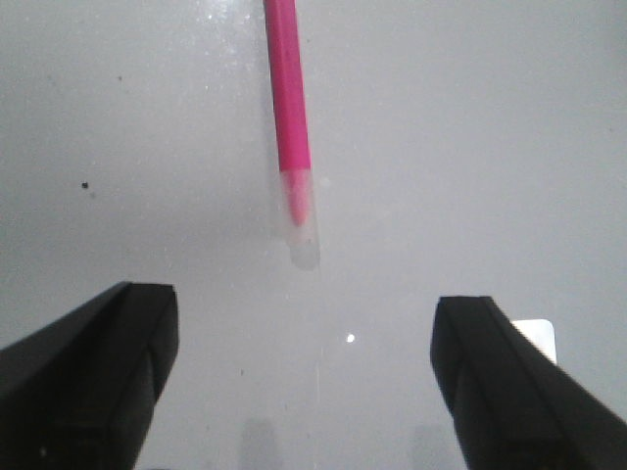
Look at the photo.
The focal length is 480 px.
Question: distance from camera to the surface at (494, 405)?
Answer: 0.076 m

Question: Identify the one closer to the camera: the surface at (545, 455) or the surface at (26, 300).
Answer: the surface at (545, 455)

Question: How far does the surface at (487, 315) lie from the point of view of this shot?
Answer: 0.099 m

Question: What is the distance between the surface at (586, 368) and the surface at (26, 300), measured point to point?
Answer: 0.279 m

